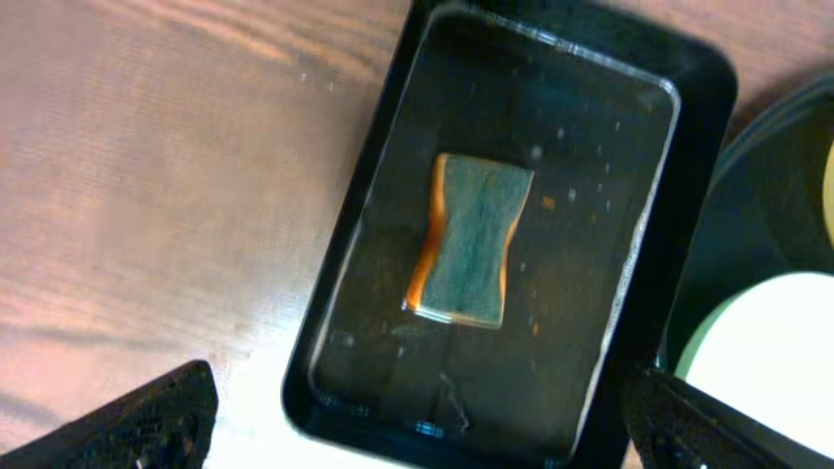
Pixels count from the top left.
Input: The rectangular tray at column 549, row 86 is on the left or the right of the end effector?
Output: right
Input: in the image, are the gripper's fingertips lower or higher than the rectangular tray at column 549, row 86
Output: lower
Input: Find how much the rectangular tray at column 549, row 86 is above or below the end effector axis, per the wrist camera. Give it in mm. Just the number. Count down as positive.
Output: -40
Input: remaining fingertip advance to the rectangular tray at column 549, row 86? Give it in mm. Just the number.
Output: 206
